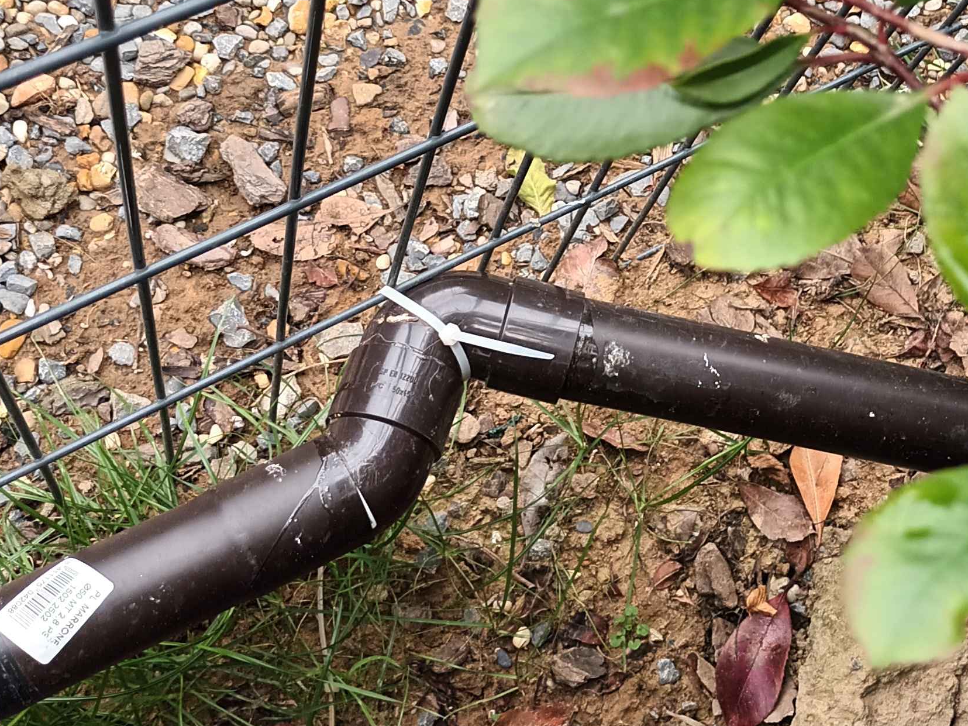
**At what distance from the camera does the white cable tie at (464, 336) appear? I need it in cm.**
77.4 cm

